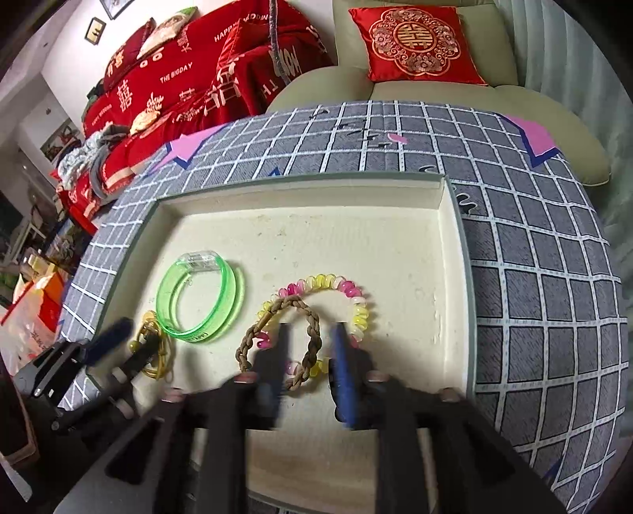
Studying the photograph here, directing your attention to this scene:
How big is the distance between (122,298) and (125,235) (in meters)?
0.15

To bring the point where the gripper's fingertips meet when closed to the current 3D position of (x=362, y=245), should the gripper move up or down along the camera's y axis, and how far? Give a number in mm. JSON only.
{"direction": "up", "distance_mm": 55}

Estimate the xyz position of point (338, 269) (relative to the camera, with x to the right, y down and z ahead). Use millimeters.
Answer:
(20, -1, 169)

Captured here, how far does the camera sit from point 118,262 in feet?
0.85

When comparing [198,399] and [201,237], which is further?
[201,237]

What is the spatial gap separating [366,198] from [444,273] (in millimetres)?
82

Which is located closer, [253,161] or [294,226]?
[294,226]

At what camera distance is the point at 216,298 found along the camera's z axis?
7.14 inches

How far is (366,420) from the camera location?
0.07 meters

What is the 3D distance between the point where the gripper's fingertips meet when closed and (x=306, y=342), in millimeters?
19

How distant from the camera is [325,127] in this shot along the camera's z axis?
0.892ft

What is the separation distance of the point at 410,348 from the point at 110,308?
0.26 meters

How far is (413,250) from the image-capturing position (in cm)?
16.2

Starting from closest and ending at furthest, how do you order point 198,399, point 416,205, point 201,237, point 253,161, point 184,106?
point 198,399 < point 416,205 < point 201,237 < point 253,161 < point 184,106

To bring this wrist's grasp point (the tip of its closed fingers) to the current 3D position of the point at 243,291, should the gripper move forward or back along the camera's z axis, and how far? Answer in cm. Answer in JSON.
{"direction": "forward", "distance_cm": 4.9}

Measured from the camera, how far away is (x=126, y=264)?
201mm

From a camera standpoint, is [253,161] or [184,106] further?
[184,106]

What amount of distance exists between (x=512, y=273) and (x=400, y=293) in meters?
0.09

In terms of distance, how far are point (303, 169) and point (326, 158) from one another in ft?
0.09

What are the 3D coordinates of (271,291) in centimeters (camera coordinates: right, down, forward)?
(-2.7, 1.5, 17.2)

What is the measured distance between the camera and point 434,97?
0.47 m

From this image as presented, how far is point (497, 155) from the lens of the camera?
7.42 inches

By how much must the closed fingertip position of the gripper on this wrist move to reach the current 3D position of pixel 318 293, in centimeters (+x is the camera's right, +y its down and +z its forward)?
(0.4, -2.1, 3.1)

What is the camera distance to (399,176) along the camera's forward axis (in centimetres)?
15.8

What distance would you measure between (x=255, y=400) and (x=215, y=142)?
1.299 ft

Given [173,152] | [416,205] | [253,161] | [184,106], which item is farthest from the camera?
[184,106]

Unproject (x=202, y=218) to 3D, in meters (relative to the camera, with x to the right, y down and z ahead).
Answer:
(-0.114, -0.055, 0.237)
